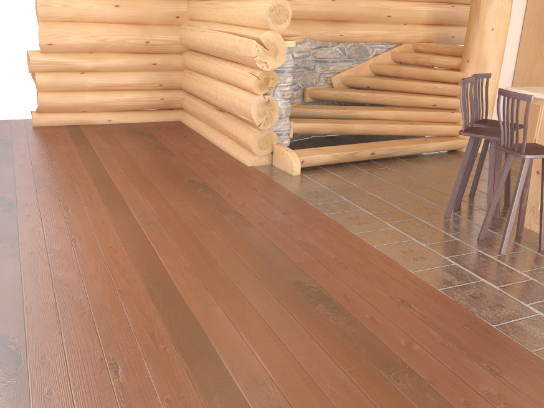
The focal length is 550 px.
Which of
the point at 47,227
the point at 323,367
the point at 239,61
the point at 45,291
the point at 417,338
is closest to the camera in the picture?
the point at 323,367

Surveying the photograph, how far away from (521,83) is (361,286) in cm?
562

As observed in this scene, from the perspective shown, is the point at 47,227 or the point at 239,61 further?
the point at 239,61

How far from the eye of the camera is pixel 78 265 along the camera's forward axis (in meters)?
4.13

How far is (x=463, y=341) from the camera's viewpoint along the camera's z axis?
3.34m

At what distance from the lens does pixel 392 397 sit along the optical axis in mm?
2823

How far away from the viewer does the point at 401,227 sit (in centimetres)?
509

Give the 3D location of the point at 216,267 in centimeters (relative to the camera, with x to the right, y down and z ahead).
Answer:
(-42, 48, 417)

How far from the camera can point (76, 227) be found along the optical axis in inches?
190

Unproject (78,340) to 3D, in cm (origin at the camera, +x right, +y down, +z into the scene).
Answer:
(-112, 79, 320)

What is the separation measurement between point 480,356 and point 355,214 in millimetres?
2358

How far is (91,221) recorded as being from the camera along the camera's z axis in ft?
16.3

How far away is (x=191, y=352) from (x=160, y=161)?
416 centimetres

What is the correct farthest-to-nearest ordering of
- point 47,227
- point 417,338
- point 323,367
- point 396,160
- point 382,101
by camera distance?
point 382,101, point 396,160, point 47,227, point 417,338, point 323,367

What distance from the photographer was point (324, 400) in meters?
2.78

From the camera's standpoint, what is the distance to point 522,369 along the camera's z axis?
3090 mm

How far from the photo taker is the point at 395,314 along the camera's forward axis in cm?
361

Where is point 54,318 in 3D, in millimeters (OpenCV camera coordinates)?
(-1343, 708, 3416)

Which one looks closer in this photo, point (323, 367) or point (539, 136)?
point (323, 367)

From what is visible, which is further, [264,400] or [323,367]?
[323,367]

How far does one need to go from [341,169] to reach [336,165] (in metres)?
0.20

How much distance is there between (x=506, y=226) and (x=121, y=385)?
331cm

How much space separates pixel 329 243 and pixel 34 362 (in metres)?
2.50
